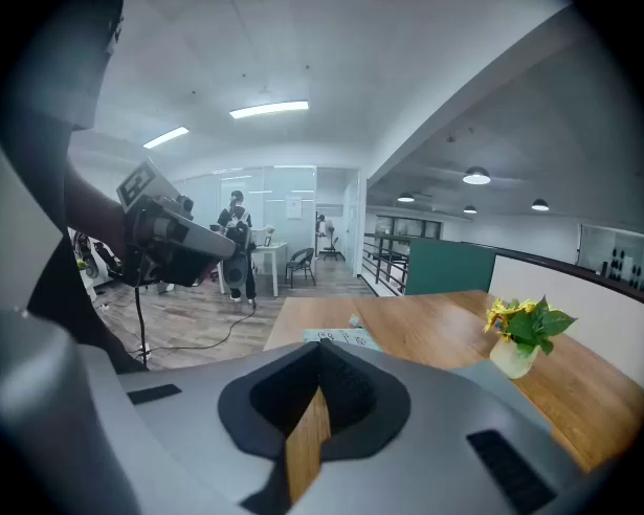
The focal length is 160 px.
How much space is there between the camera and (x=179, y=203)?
0.558ft

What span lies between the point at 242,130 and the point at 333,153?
2003 millimetres

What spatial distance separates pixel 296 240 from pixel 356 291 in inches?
59.21

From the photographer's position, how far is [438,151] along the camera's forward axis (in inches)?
101.27

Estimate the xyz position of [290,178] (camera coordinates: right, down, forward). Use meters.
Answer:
(-0.609, -1.547, 2.884)

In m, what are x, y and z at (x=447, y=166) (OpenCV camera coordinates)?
(3.076, -2.242, 2.991)

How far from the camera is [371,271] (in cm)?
304.3

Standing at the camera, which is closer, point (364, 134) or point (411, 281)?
point (411, 281)

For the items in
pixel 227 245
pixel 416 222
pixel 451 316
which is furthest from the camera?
pixel 416 222

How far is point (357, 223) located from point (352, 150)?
1467 mm

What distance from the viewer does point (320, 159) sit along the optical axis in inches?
110.50

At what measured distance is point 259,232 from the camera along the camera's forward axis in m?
2.12

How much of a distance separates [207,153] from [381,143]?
3.58m

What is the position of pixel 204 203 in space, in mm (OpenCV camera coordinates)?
(-2574, -1205, 2926)

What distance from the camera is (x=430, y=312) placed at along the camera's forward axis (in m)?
0.48

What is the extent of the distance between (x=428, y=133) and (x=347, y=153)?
181.9 cm

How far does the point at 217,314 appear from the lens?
1.70m

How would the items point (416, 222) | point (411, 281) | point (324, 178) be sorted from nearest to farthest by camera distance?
point (411, 281), point (324, 178), point (416, 222)

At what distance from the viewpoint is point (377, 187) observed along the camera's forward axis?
4.52 meters

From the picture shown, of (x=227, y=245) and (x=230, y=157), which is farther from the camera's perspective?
(x=230, y=157)

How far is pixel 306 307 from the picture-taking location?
547mm

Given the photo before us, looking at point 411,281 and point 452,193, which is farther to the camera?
point 452,193

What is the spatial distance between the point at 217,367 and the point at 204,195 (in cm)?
406.8
